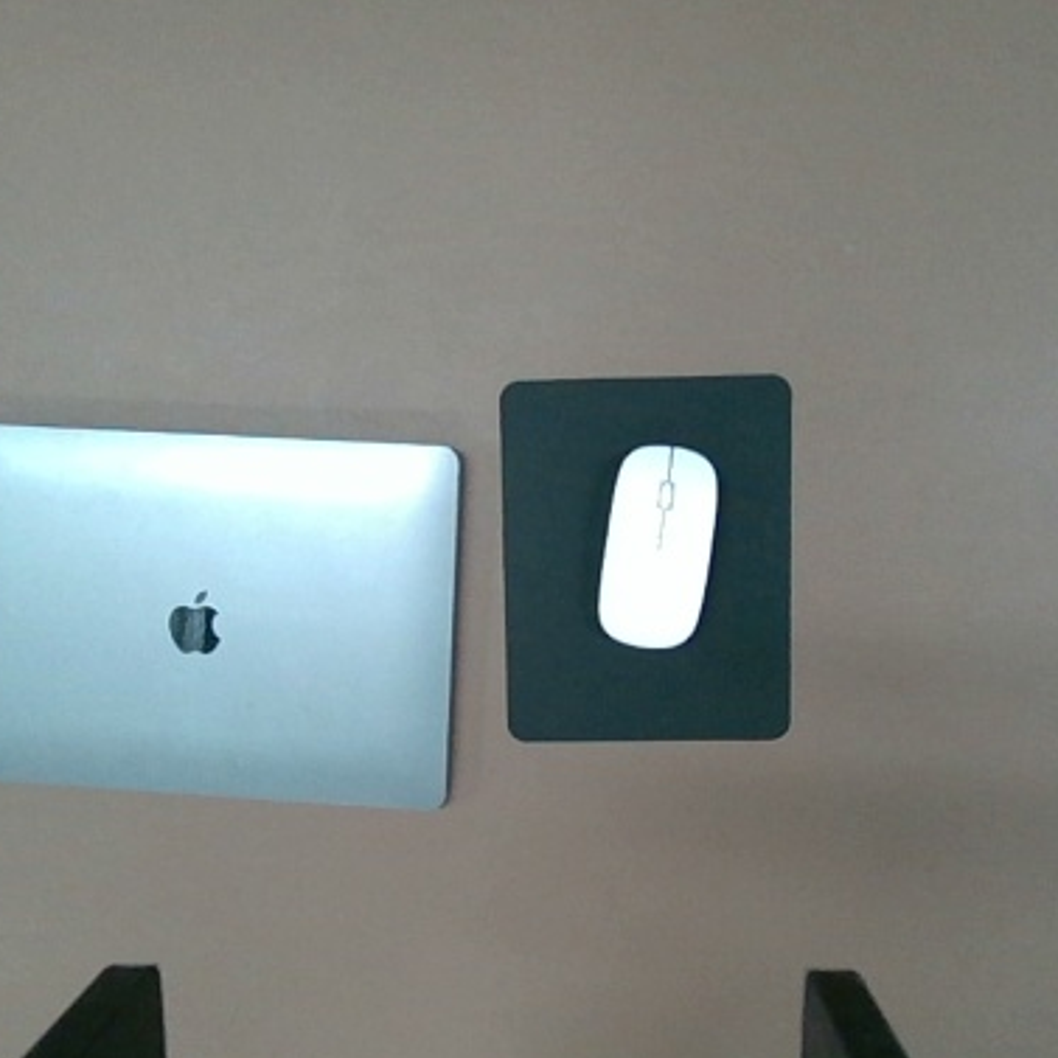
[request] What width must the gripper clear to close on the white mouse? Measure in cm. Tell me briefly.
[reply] Around 5.6 cm across.
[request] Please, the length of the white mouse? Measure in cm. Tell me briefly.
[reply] Somewhere around 11.2 cm.
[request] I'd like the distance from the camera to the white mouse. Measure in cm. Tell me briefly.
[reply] 59.7 cm.
